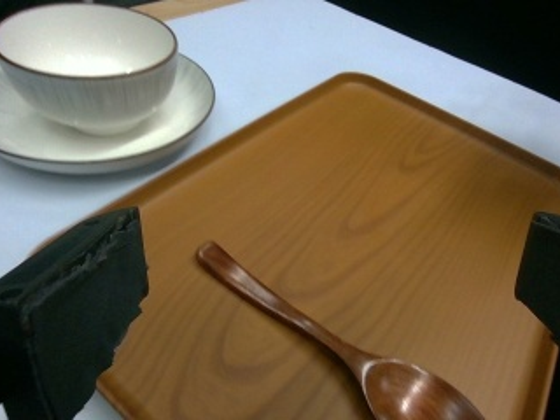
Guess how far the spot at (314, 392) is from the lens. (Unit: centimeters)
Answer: 18.8
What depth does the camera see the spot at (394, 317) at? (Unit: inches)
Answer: 8.8
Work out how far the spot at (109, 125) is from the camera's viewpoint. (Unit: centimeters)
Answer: 26.7
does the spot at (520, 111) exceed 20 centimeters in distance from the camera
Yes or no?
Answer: Yes
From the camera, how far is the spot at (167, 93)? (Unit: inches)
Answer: 11.1
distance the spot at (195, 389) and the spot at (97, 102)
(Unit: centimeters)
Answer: 18.3
